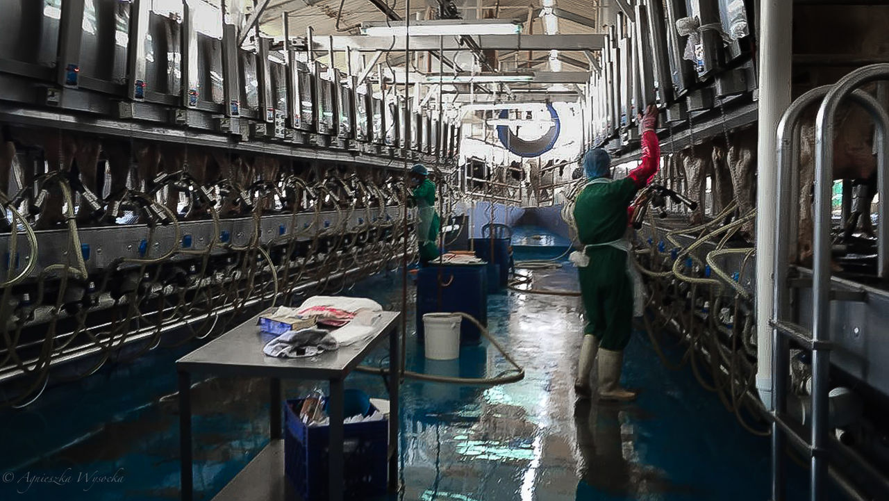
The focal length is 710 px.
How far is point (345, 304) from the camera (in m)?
2.77
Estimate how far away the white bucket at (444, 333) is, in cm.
484.8
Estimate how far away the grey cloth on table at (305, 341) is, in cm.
212.3
